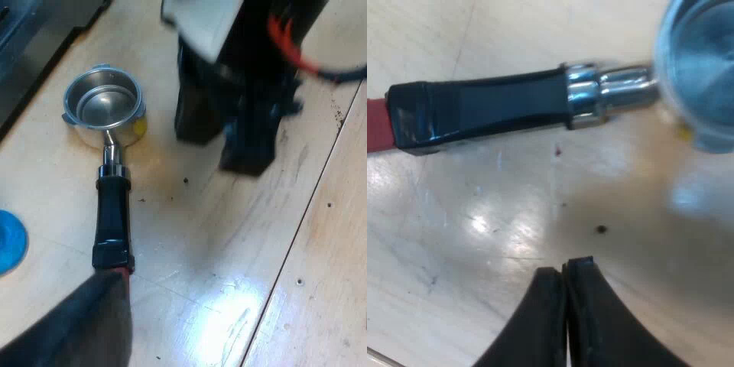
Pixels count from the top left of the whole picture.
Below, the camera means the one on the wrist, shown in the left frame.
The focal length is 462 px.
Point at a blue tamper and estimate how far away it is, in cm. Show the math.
Location: (3, 241)
Edge pixels: (8, 211), (8, 271)
Apparent span = 271 − 211 = 60 px
Physical span ≈ 4.5 cm
Depth = focal length × physical span / apparent span = 462 × 4.5 / 60 = 34.6 cm
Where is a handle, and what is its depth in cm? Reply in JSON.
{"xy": [112, 222], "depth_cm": 33.5}
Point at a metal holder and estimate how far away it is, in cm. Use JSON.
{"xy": [106, 102], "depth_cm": 37.9}
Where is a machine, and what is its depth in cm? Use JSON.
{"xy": [22, 54], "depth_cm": 35.2}
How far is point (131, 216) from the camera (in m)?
0.366
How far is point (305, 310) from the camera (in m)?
0.349
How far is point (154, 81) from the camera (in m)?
0.414
